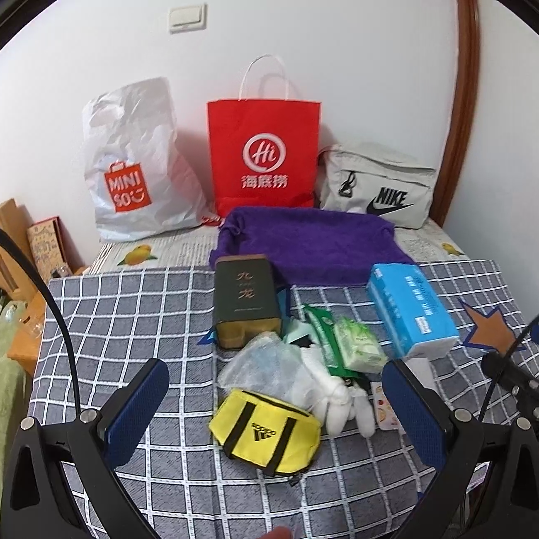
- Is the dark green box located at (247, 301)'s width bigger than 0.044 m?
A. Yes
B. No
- A
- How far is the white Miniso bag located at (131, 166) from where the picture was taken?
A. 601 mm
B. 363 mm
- B
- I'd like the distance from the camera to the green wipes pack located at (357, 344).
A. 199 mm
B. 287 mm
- B
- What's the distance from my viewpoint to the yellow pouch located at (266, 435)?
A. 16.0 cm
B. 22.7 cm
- B
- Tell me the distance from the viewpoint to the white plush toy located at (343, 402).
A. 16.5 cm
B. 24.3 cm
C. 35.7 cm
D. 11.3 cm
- B
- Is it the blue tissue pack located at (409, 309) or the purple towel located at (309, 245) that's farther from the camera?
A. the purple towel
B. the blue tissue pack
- A
